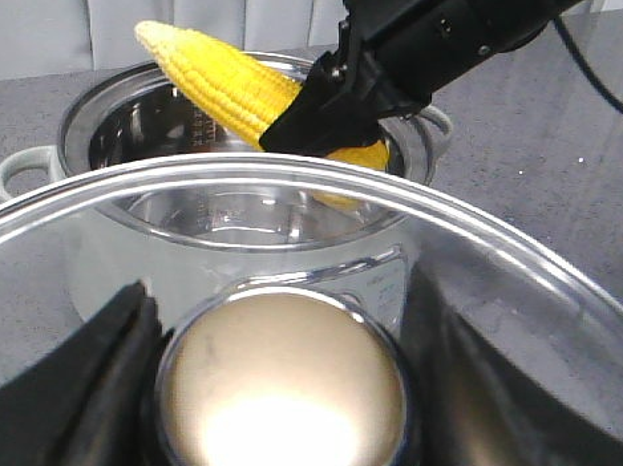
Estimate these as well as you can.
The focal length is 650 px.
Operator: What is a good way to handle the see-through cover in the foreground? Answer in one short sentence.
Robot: Hold it firmly by its round knob and keep it level so it doesn't slip or knock against anything.
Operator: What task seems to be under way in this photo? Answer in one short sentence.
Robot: A black gripper seems to be moving a yellow corn cob into or out of a pot.
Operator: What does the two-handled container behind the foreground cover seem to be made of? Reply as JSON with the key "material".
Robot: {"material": "metal"}
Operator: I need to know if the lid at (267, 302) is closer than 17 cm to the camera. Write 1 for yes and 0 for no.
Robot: 1
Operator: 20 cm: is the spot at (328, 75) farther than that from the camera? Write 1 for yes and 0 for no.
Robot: 1
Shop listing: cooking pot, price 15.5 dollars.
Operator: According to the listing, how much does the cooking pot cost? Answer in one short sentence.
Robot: The cooking pot costs 15.5 dollars.
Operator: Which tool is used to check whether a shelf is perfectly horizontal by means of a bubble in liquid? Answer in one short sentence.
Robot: A spirit level is used for that.
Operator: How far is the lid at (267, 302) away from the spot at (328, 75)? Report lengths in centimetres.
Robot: 24.7 cm.
